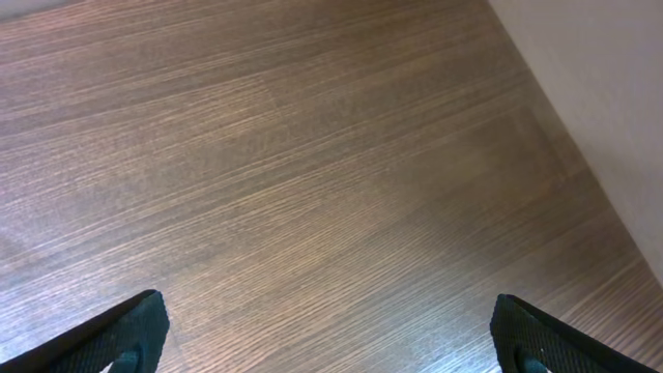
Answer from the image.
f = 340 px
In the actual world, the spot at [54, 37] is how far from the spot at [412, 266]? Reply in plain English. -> A string stretched from the spot at [54, 37] to the spot at [412, 266] would measure 41.2 cm.
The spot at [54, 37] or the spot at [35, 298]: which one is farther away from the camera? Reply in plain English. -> Between the spot at [54, 37] and the spot at [35, 298], the greater distance from the camera belongs to the spot at [54, 37].
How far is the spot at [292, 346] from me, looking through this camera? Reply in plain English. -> In camera coordinates, the spot at [292, 346] has a depth of 29.9 cm.
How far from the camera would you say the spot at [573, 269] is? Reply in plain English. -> Relative to the camera, the spot at [573, 269] sits at a depth of 37.2 cm.
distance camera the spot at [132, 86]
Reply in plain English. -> The spot at [132, 86] sits 32.2 cm from the camera.
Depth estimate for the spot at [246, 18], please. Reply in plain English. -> The camera is separated from the spot at [246, 18] by 36.3 cm.
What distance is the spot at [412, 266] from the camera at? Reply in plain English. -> In this image, the depth of the spot at [412, 266] is roughly 33.7 cm.
